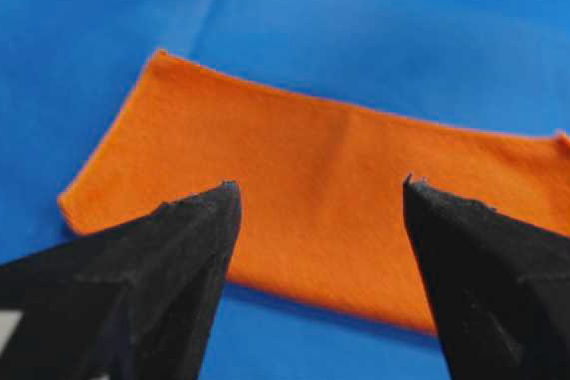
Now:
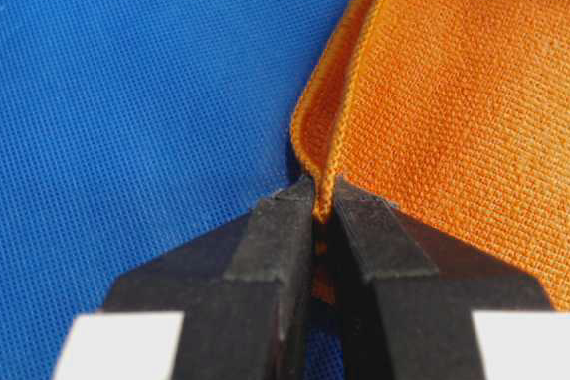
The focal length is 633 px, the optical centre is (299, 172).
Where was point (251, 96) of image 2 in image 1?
[46, 178]
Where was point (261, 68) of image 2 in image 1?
[51, 166]
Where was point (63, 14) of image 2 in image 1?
out of view
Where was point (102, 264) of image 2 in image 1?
out of view
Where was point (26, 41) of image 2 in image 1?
out of view
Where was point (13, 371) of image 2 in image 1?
out of view
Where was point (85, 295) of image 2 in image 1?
out of view
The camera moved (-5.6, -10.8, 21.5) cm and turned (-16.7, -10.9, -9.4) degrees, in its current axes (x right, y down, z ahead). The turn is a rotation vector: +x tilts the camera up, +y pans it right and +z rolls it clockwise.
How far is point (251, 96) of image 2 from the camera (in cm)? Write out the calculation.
Same point in image 1: (46, 178)
Lens distortion: small
With the camera's turn undone = (46, 178) rotated by (16.7, 10.9, 9.4) degrees = (186, -38)
Parallax in y = -38 - 96 = -134 px
Pixels from centre = -38 - 172 = -210 px
Depth = (focal length × move down - pixels from centre × move ahead) / parallax = (633 × (-10.8) - (-210) × 21.5) / (-134) = (-6836.4 - (-4515)) / (-134) = -2321.4 / (-134) = 17.3 cm
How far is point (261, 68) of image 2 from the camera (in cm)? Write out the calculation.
Same point in image 1: (51, 166)
Lens distortion: small
With the camera's turn undone = (51, 166) rotated by (16.7, 10.9, 9.4) degrees = (192, -50)
Parallax in y = -50 - 68 = -118 px
Pixels from centre = -50 - 172 = -222 px
Depth = (focal length × move down - pixels from centre × move ahead) / parallax = (633 × (-10.8) - (-222) × 21.5) / (-118) = (-6836.4 - (-4773)) / (-118) = -2063.4 / (-118) = 17.5 cm
